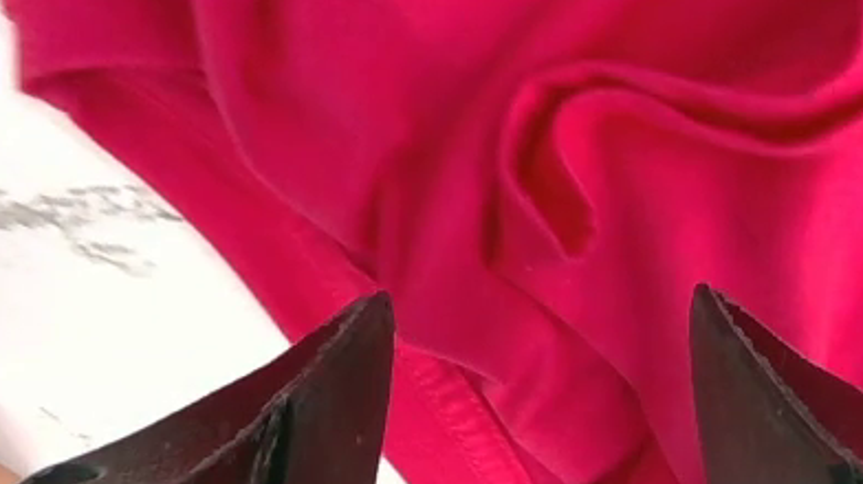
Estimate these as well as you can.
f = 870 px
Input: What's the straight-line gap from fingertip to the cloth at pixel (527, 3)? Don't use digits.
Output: Seven centimetres.
